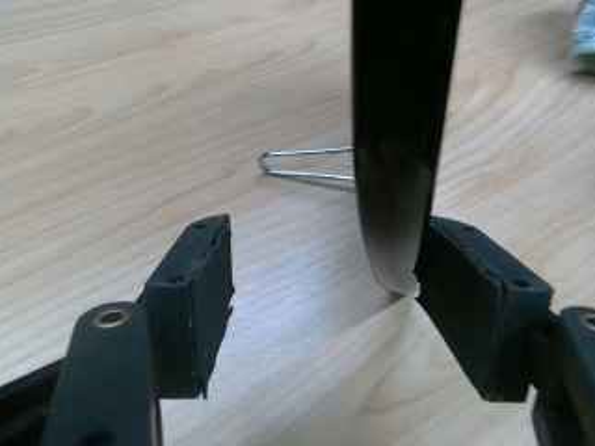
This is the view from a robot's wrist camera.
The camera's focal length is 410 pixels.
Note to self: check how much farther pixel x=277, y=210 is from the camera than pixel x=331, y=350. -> Estimated 43 mm.
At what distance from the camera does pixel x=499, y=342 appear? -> The depth is 69 mm.
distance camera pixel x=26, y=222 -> 181 mm.
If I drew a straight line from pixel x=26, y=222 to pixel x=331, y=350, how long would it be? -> Somewhere around 148 mm.
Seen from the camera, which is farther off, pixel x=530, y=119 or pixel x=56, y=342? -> Pixel x=530, y=119 lies farther out.
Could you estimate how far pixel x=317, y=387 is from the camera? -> The camera is 142 mm from pixel x=317, y=387.
